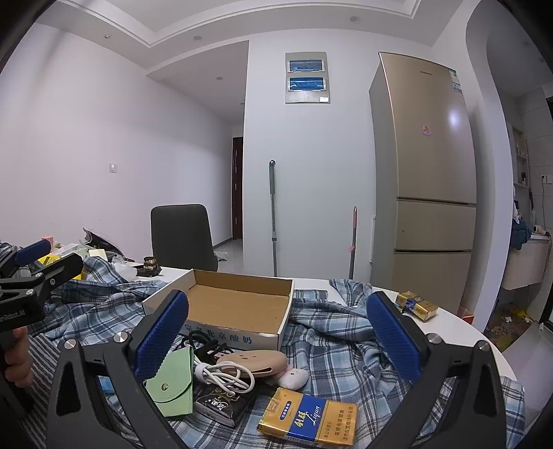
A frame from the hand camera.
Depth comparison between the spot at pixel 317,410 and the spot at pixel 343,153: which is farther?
Probably the spot at pixel 343,153.
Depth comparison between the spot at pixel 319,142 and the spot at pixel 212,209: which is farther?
Probably the spot at pixel 212,209.
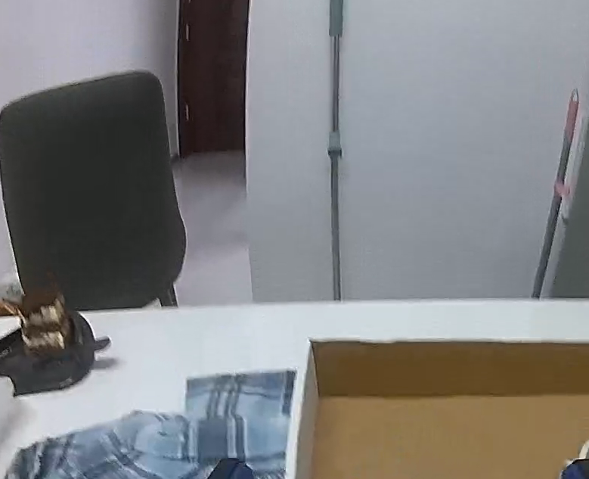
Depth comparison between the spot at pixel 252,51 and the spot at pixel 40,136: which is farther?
Probably the spot at pixel 252,51.
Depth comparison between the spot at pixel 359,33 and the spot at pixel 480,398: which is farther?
Probably the spot at pixel 359,33.
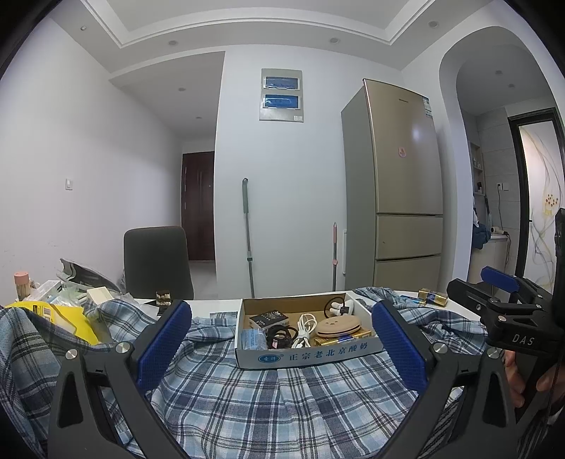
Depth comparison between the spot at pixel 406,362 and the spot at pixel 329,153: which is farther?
Probably the spot at pixel 329,153.
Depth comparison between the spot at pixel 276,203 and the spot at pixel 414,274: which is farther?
Probably the spot at pixel 276,203.
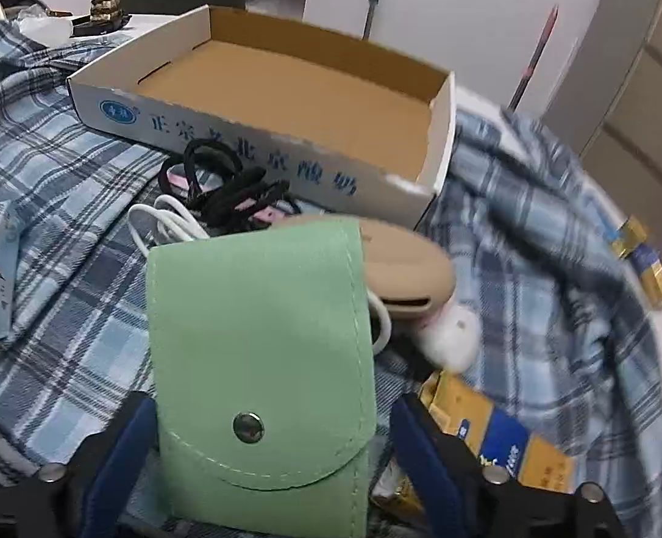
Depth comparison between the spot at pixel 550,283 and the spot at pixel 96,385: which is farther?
Probably the spot at pixel 550,283.
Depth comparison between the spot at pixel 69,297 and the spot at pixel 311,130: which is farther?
Probably the spot at pixel 311,130.
